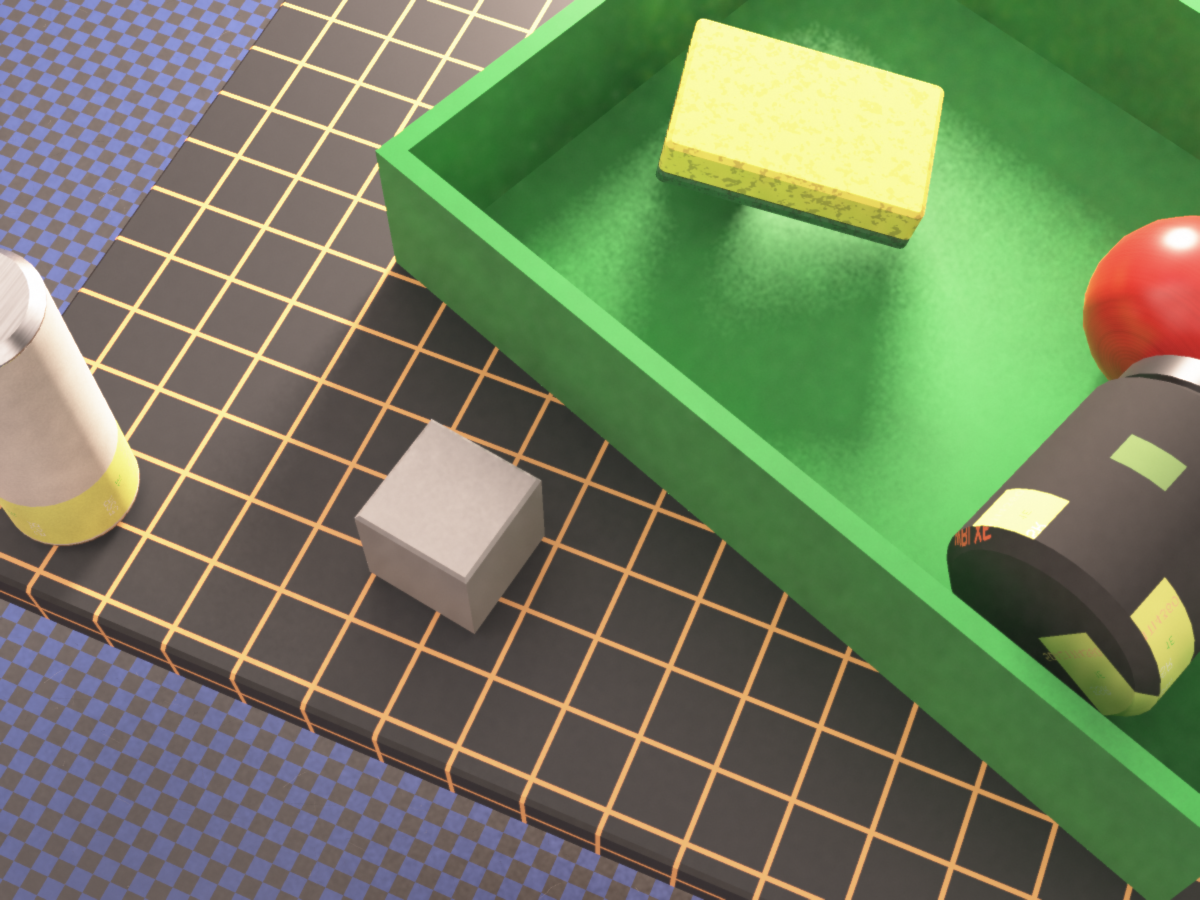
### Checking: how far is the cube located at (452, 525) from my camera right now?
0.585 m or so.

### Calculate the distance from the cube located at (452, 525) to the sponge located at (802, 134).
approx 0.220 m

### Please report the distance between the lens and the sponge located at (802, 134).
0.657 m from the camera.

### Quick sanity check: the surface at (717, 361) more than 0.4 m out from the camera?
Yes.

